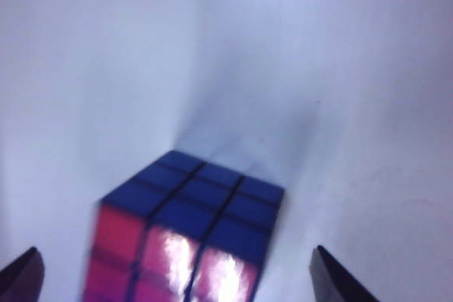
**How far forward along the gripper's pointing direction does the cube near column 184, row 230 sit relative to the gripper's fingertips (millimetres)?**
13 millimetres

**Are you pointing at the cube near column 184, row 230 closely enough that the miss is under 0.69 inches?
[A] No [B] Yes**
B

